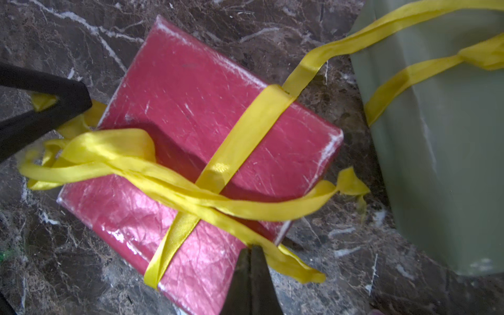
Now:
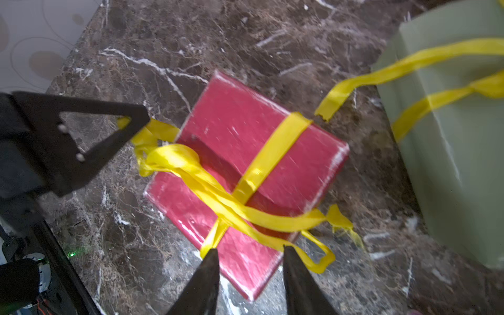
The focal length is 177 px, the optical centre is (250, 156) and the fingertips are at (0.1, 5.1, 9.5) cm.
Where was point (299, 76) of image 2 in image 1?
[264, 44]
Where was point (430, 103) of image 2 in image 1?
[411, 75]
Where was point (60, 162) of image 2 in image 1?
out of view
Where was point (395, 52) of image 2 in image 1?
[373, 10]
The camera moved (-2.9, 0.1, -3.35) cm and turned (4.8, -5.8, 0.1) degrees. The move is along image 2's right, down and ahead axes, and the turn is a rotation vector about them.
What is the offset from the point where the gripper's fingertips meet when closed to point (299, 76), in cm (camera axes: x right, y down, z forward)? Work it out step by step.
Same point in image 1: (264, 44)
Lens distortion: small
Without the rotation = (264, 44) rotated by (-4.8, 5.8, -0.1) degrees = (281, 62)
Parallax in x = 281 - 299 = -18 px
Pixels from centre = 281 - 250 = 31 px
Depth = (focal length * move right - pixels from centre * move ahead) / parallax = (177 * (-2.9) - 31 * (-3.35)) / (-18) = (-513.3 - (-103.85)) / (-18) = -409.45 / (-18) = 22.7 cm
Right of the camera: about 6.3 cm
Down from the camera: about -9.5 cm
Offset = (right, down, depth) - fingertips = (6.3, -9.5, 22.7) - (0.1, 5.1, 9.5) = (6.2, -14.6, 13.2) cm
Is that point where the fingertips would close? no
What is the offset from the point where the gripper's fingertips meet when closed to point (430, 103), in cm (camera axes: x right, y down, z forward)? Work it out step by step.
Same point in image 1: (411, 75)
Lens distortion: small
Without the rotation = (411, 75) rotated by (-4.8, 5.8, -0.1) degrees = (440, 85)
Parallax in y = 85 - 103 = -18 px
Pixels from centre = 85 - 156 = -71 px
Depth = (focal length * move down - pixels from centre * move ahead) / parallax = (177 * 0.1 - (-71) * (-3.35)) / (-18) = (17.7 - 237.85) / (-18) = -220.15 / (-18) = 12.2 cm
Right of the camera: about 12.5 cm
Down from the camera: about -3.4 cm
Offset = (right, down, depth) - fingertips = (12.5, -3.4, 12.2) - (0.1, 5.1, 9.5) = (12.4, -8.5, 2.7) cm
Is that point where the fingertips would close? no
